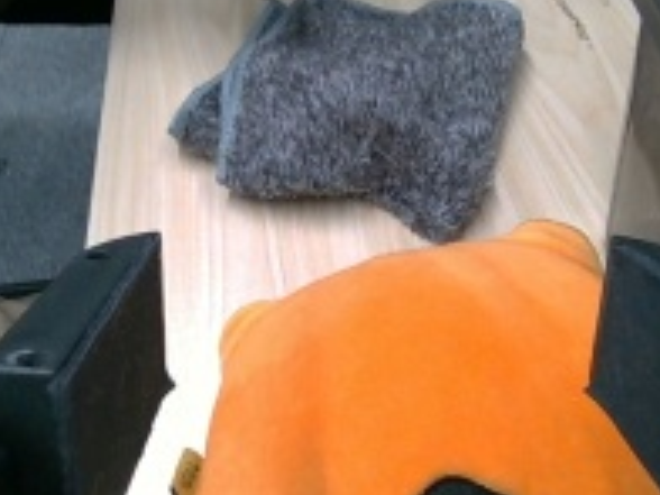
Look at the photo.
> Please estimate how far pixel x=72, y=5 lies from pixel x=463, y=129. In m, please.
Approx. 1.161 metres
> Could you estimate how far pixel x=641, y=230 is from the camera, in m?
Approx. 0.254 metres
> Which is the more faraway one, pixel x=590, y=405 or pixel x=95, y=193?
Pixel x=95, y=193
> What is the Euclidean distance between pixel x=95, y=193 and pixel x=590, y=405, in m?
Approx. 0.262 metres
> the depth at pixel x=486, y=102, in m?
Approx. 0.339 metres
